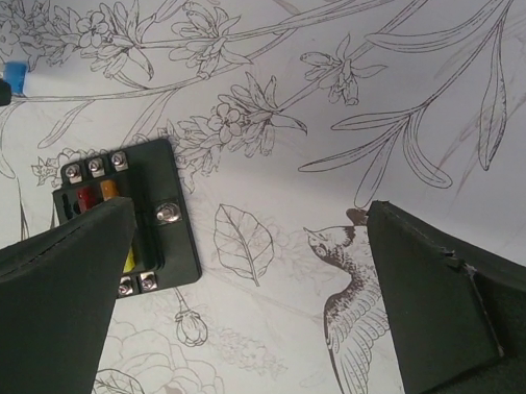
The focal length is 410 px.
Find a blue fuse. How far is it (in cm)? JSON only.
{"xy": [16, 69], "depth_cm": 25.5}
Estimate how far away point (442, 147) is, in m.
0.220
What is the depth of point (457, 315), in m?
0.085
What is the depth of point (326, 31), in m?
0.229
